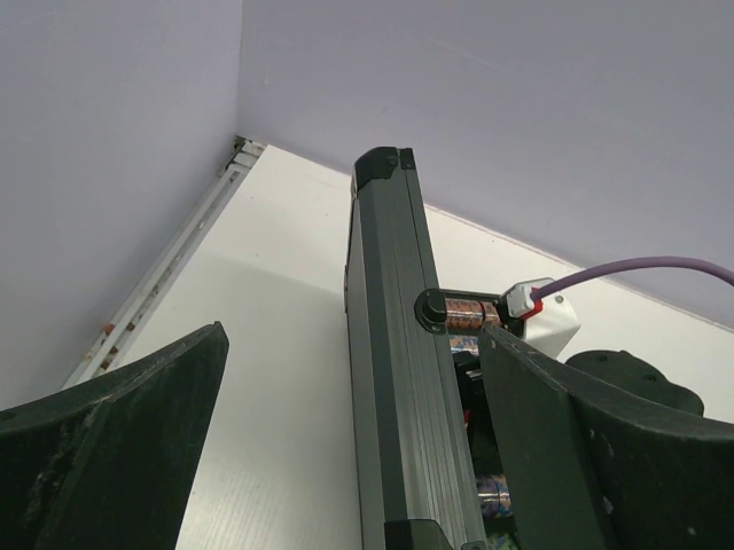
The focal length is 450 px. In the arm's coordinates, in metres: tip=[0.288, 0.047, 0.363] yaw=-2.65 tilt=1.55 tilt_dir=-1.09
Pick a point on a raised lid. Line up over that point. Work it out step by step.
Raised lid: pixel (396, 435)
Spot straight below the gripper: (252, 525)
Error right in the picture: about 0.050 m
Error up in the picture: about 0.005 m
Picture right, in the arm's axes = (cos(yaw), sin(yaw)) = (cos(-2.65), sin(-2.65)) = (-0.882, -0.472)
Picture up, in the arm's axes = (-sin(yaw), cos(yaw)) = (0.472, -0.882)
Move = error right * picture right + error up * picture up = 0.050 * (-0.882, -0.472) + 0.005 * (0.472, -0.882) = (-0.042, -0.028) m
Target = tip + move = (0.288, 0.047) + (-0.042, -0.028) = (0.246, 0.019) m
Length of the move = sqrt((-0.042)^2 + (-0.028)^2) = 0.050 m
Lined up before moving (within 0.02 m)? 0.050 >= 0.02, so no
